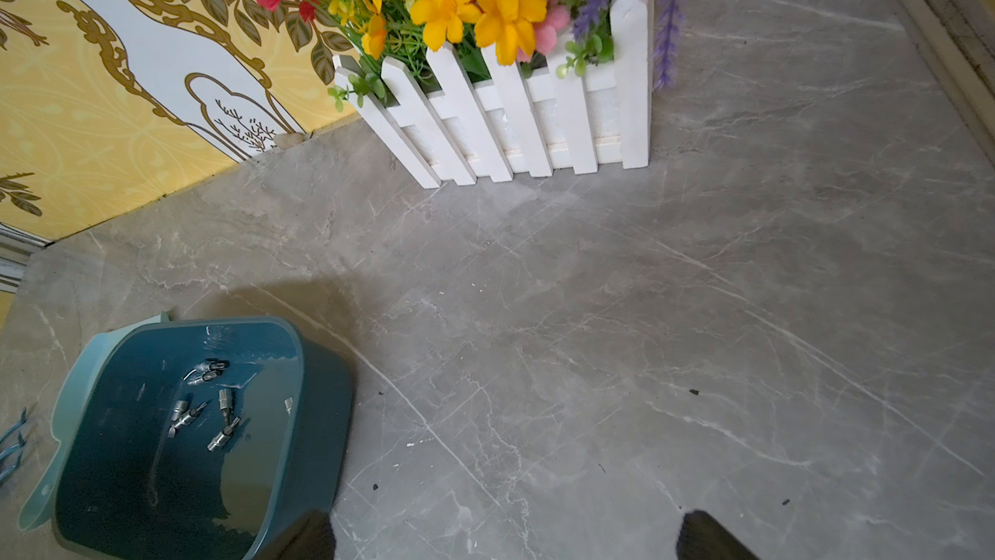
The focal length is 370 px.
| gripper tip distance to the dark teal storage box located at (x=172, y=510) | 40 cm |
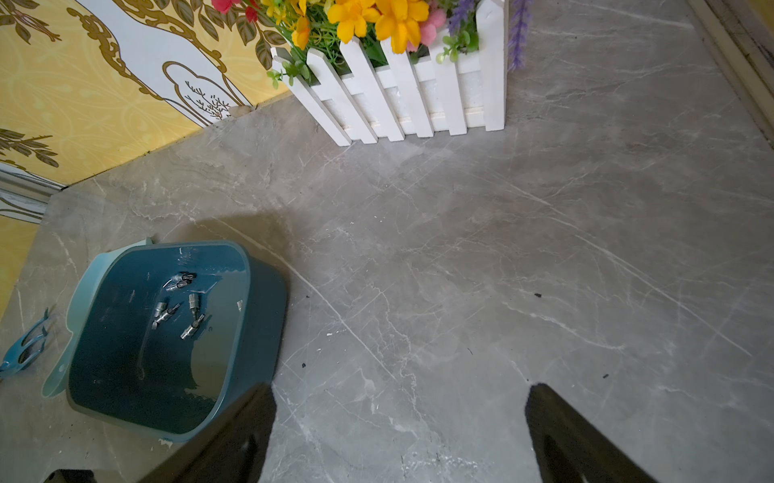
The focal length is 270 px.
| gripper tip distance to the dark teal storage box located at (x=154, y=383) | 40 cm |
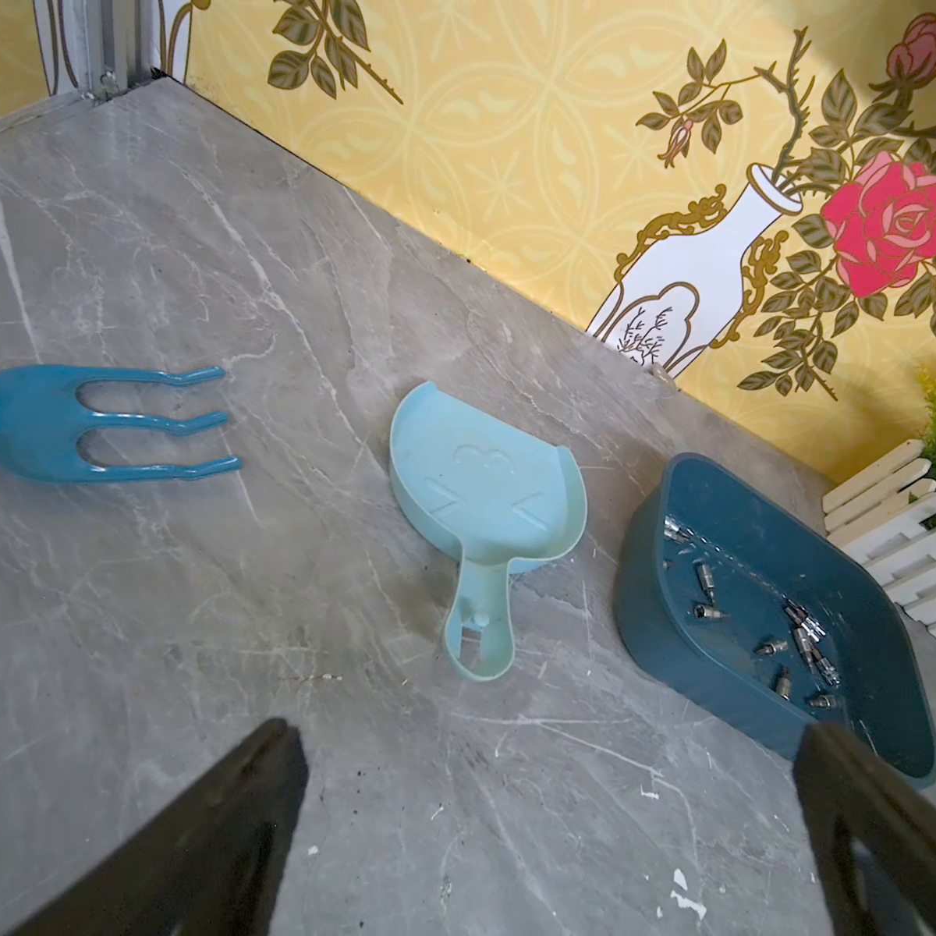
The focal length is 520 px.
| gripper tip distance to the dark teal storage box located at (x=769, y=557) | 41 cm |
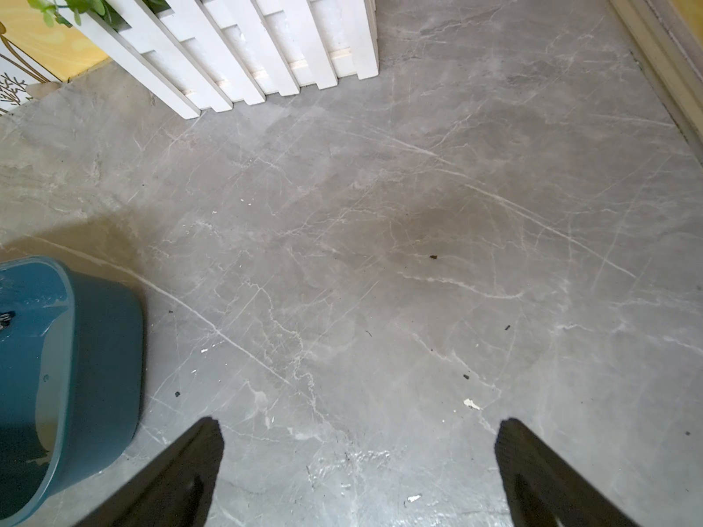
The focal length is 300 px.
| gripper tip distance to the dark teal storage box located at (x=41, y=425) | 34 cm |
